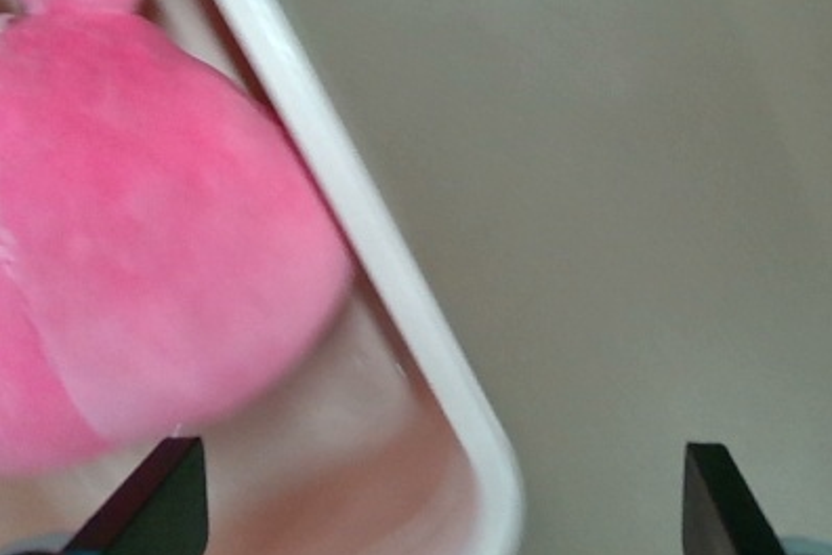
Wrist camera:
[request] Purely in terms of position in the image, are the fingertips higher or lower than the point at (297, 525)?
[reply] higher
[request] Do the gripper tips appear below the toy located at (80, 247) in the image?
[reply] yes
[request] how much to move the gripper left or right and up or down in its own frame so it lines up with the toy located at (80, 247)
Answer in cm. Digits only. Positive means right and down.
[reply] (-12.4, -2.3)
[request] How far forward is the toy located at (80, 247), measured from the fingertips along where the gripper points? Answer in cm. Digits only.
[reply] 9.9
